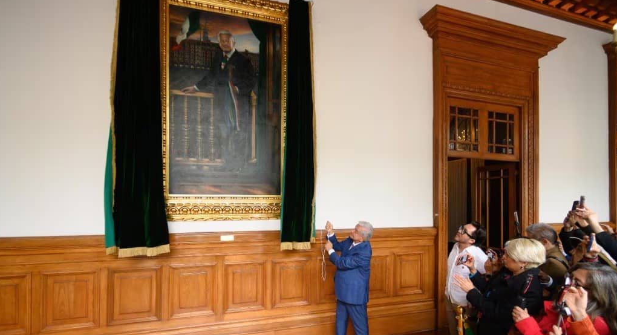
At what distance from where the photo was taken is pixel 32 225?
12.3ft

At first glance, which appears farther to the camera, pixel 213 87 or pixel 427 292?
pixel 427 292

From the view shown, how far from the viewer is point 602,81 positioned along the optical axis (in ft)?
22.3

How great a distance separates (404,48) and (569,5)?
3.32 m

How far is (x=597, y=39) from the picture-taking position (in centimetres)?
679

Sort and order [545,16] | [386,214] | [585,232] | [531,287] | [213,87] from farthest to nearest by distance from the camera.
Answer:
1. [545,16]
2. [386,214]
3. [213,87]
4. [585,232]
5. [531,287]

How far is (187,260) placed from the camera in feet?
13.8

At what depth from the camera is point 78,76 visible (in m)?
3.90

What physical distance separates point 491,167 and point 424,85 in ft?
6.79

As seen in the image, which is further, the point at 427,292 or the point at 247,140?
the point at 427,292

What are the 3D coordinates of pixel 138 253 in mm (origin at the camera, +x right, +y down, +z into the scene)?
(-1592, 806, 3855)

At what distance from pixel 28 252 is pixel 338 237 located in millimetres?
3043

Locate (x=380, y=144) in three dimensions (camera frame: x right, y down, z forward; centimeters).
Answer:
(92, -30, 510)

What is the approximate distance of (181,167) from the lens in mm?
4189

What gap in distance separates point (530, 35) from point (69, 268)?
6.42m

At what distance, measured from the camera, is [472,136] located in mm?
5666

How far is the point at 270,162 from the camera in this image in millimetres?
4530

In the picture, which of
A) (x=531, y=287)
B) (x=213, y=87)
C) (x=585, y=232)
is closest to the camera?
(x=531, y=287)

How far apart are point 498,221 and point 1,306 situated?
629cm

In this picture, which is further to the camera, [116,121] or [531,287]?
[116,121]

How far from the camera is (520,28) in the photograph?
566 centimetres

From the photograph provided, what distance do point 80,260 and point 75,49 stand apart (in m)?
1.98

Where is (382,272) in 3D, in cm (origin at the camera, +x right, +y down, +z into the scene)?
(92, 130, 502)
